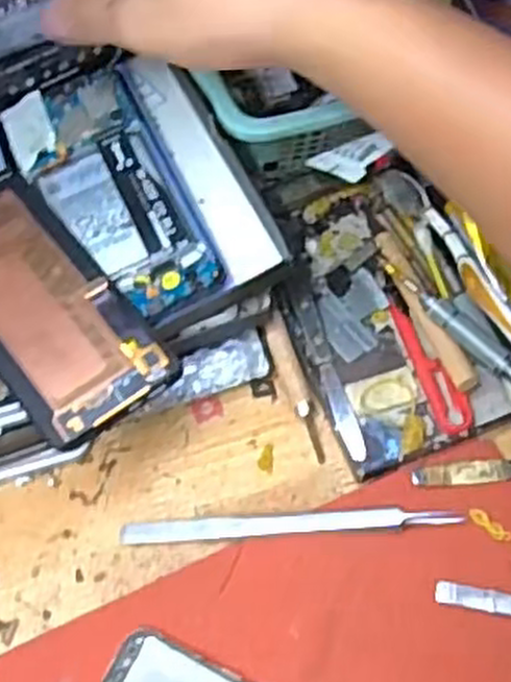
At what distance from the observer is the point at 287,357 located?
42.0 cm

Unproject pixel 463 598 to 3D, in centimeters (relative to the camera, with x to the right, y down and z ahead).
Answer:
(9.2, 11.3, 37.3)

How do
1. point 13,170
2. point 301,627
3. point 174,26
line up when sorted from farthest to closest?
point 13,170
point 301,627
point 174,26

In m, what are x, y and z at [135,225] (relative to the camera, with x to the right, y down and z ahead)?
(-0.058, -0.055, 0.394)

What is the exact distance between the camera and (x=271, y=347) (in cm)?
42.1

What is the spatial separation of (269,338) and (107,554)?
0.430 ft

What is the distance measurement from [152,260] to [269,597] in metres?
0.16

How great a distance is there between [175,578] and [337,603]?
0.07 metres

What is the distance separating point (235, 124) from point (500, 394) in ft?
0.62

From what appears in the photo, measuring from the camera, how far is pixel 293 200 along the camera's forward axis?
45.8 cm

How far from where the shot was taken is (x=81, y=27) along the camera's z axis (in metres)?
0.34

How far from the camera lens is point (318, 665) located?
14.33 inches

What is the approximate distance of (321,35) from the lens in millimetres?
283

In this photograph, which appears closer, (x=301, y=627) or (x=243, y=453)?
(x=301, y=627)

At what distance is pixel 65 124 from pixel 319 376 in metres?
0.19

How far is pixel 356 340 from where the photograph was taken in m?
0.43

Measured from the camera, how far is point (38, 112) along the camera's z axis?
0.43m

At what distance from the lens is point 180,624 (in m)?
0.37

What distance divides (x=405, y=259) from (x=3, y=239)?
8.11 inches

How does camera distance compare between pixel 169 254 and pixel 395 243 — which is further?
pixel 395 243

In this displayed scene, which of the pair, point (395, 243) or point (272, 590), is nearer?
point (272, 590)

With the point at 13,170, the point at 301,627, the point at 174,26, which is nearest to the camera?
the point at 174,26

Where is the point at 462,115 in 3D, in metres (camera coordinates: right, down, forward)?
(0.067, -0.073, 0.265)
